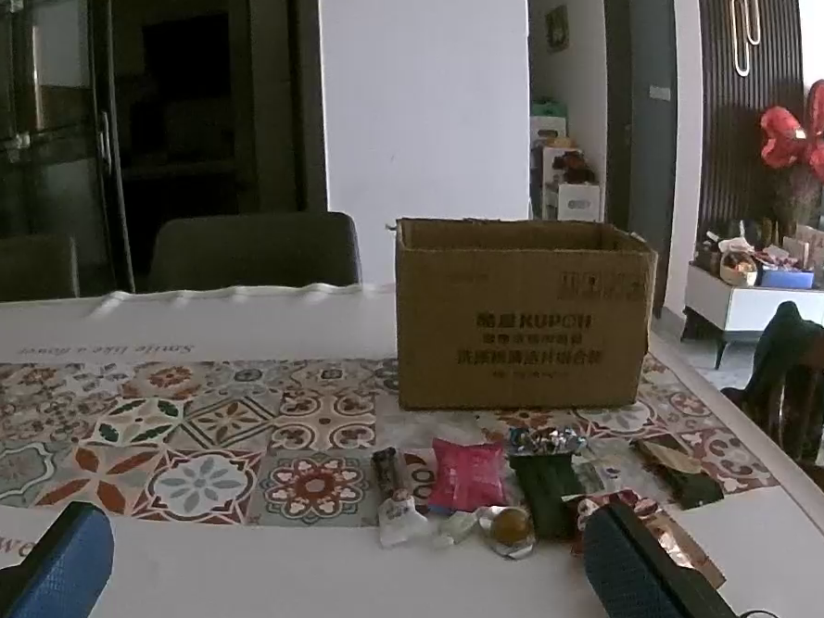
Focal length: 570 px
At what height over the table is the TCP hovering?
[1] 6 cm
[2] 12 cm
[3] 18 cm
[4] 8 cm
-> 3
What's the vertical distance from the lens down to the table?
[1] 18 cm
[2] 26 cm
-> 2
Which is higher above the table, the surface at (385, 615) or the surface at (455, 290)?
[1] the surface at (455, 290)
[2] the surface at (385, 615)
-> 1
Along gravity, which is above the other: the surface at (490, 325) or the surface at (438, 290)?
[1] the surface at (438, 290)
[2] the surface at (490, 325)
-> 1
